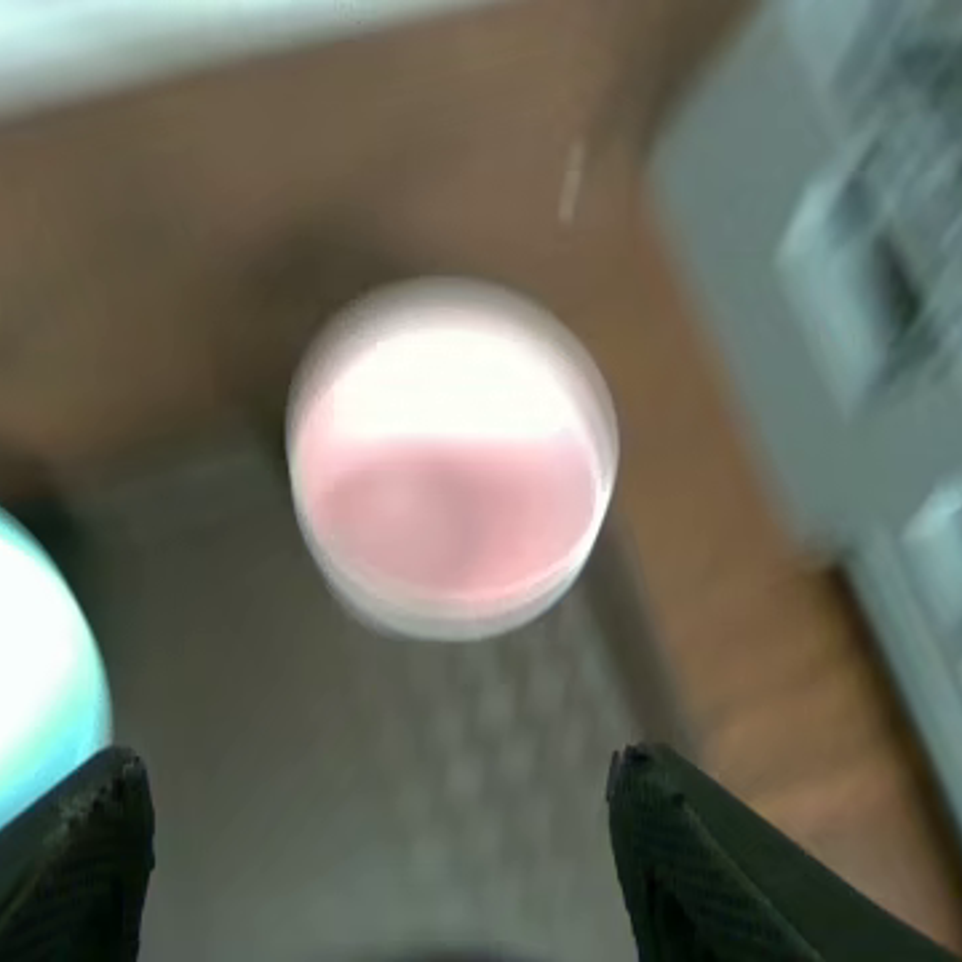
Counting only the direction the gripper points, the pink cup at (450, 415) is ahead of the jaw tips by 5.5 inches.
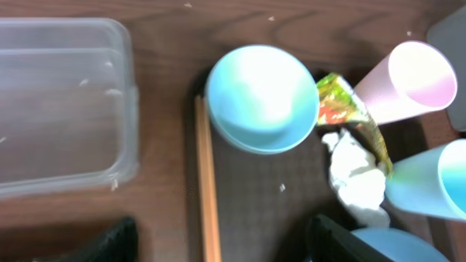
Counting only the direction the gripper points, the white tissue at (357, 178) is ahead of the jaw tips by 6.4 inches.
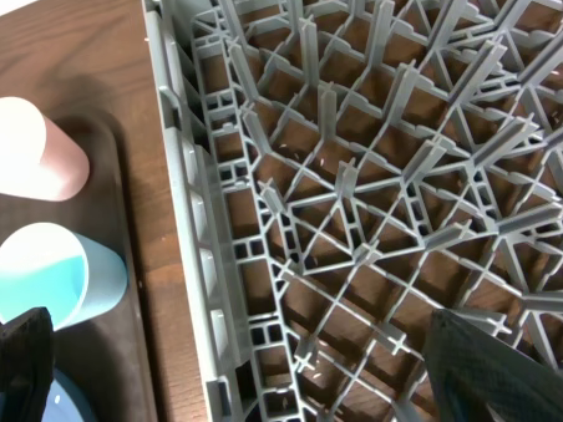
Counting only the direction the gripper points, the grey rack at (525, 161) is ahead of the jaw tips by 8.4 inches.
